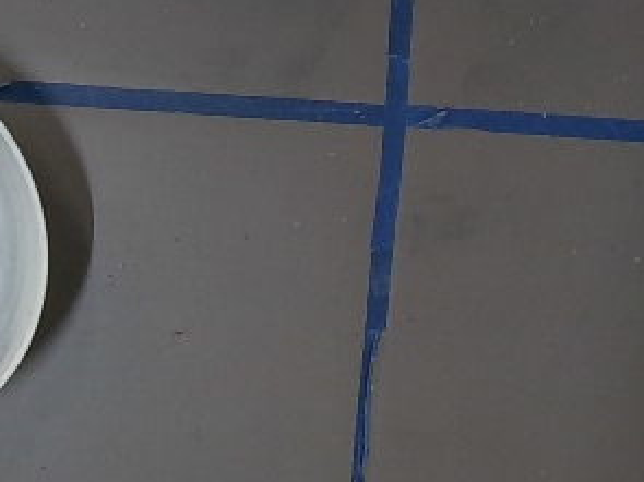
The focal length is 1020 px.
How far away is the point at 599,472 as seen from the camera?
494mm

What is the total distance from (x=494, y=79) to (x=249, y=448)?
0.210m

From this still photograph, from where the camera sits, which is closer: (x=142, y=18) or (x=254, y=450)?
(x=142, y=18)

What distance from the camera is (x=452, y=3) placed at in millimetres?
446

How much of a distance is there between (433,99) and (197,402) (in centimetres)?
18.2

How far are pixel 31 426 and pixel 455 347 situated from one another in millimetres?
207

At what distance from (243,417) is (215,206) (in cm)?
10.4

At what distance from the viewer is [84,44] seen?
45.2cm

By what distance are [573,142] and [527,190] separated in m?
0.030

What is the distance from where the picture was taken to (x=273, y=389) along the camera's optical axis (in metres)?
0.486

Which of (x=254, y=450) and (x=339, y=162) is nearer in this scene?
(x=339, y=162)

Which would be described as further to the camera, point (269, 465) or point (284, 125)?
point (269, 465)

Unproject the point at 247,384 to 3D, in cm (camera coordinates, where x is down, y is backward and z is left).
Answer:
(6.9, -48.6, 3.5)

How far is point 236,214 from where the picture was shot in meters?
0.468

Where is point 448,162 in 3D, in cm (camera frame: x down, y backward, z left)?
(-3.6, -46.2, -5.8)

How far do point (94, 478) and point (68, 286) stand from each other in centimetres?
9.7

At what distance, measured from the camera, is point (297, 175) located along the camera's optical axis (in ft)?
1.522

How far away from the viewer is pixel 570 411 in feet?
1.598

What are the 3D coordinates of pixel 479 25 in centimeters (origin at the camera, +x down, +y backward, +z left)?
(-9.6, -44.8, -7.0)

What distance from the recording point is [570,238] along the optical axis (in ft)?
1.539

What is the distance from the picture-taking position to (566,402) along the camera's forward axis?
486mm
